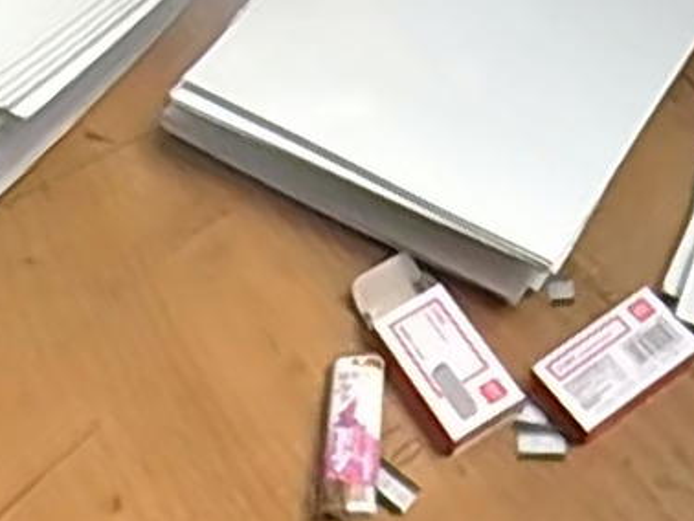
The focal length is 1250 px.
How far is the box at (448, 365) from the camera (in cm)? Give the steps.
Edges: (379, 263), (488, 431)
Real size ≈ 9.1 cm
Apparent size = √((488 − 379)² + (431 − 263)²) = 200 px
Distance = focal length × real size / apparent size = 1250 × 9.1 / 200 = 56.9 cm
